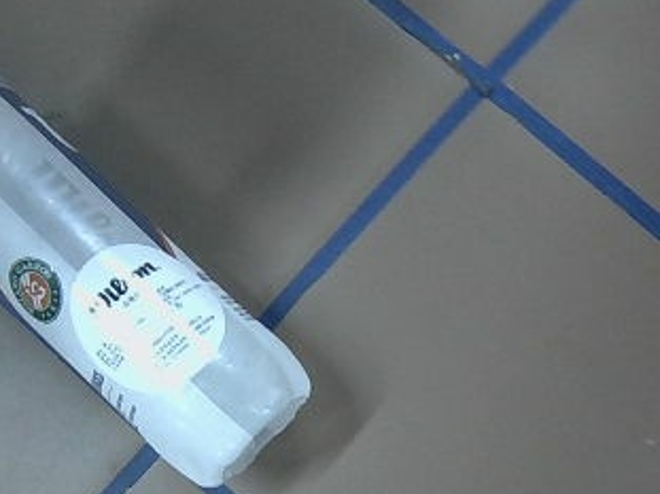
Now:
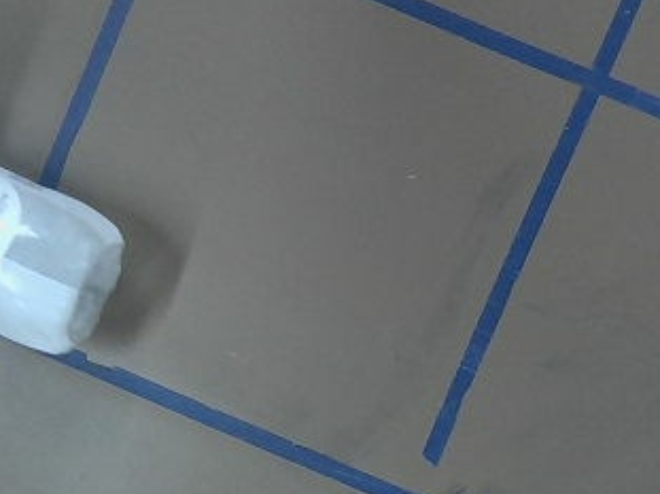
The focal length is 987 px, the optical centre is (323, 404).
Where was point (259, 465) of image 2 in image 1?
out of view
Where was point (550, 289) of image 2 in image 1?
out of view
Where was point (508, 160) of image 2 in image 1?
out of view
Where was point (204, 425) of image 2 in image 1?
out of view
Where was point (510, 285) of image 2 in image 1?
out of view
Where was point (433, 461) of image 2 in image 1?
out of view
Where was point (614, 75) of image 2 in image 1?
out of view
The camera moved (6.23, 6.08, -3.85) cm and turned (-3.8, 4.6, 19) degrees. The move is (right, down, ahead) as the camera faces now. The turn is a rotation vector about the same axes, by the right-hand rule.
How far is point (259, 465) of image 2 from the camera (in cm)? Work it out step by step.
Same point in image 1: out of view, so can't triangulate
Estimated depth ≈ 52.6 cm
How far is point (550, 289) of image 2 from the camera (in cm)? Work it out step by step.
Same point in image 1: out of view, so can't triangulate
Estimated depth ≈ 51.4 cm
